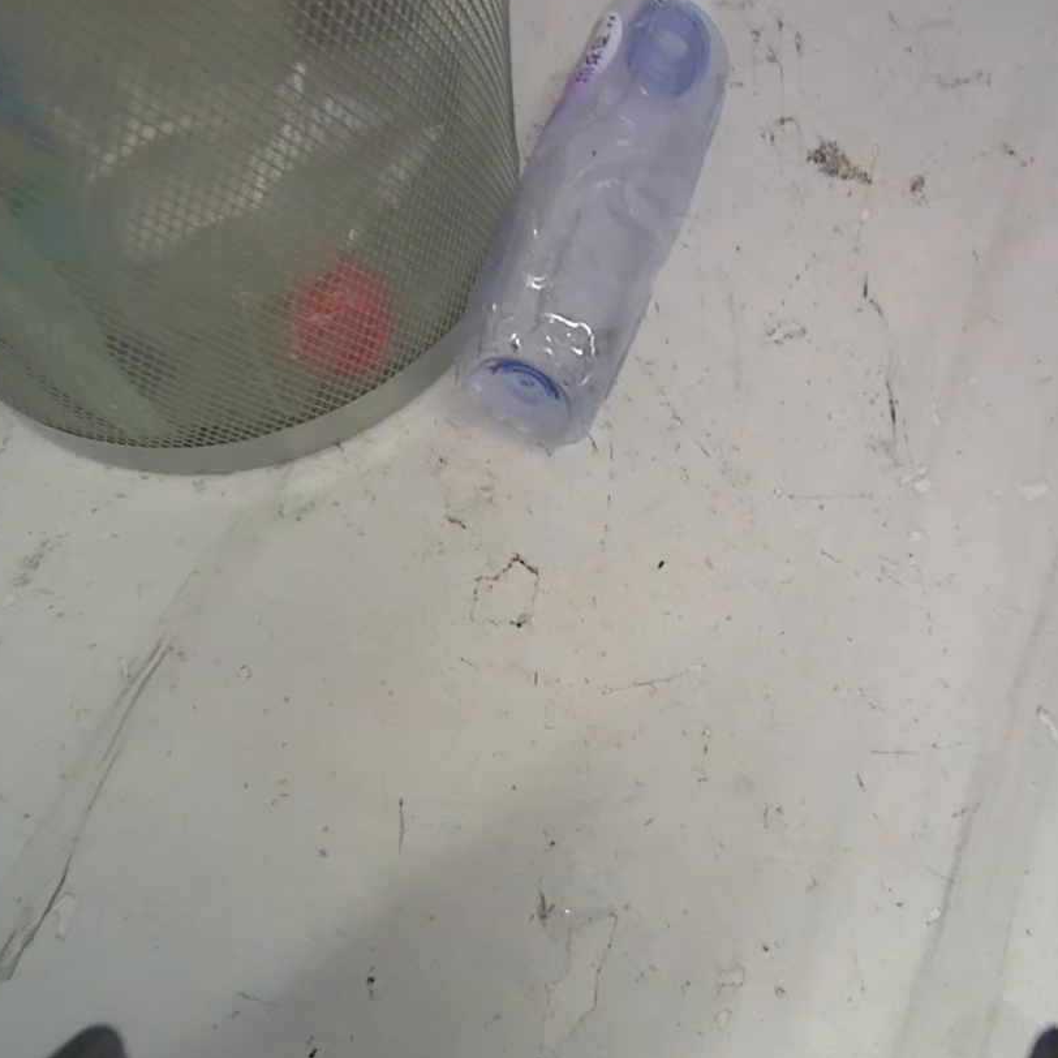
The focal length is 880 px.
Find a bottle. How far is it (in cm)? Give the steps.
Position in the image: (594, 222)
Edges: (522, 175), (675, 239)
Apparent size = sqrt((675 - 522)^2 + (239 - 175)^2) = 166 px
Real size ≈ 5.3 cm
Distance from the camera = focal length * real size / apparent size = 880 * 5.3 / 166 = 28.1 cm
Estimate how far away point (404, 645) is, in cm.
27.3
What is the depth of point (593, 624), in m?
0.274
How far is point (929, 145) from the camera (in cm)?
35.3
